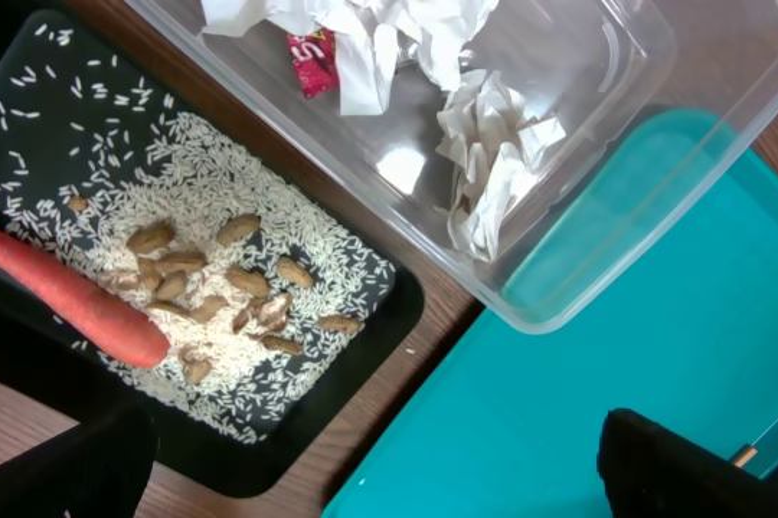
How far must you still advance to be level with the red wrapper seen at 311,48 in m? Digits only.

0.176

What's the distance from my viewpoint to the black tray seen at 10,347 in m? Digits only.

0.272

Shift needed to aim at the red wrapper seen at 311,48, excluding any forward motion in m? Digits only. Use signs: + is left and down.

0.032, -0.065

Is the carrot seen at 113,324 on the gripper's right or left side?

left

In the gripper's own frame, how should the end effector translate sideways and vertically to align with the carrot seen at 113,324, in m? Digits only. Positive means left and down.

0.153, 0.080

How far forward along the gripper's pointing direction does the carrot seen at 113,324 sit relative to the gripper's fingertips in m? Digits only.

0.154

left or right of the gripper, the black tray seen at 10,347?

left

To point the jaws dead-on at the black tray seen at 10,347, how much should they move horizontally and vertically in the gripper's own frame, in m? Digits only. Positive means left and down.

0.216, 0.094

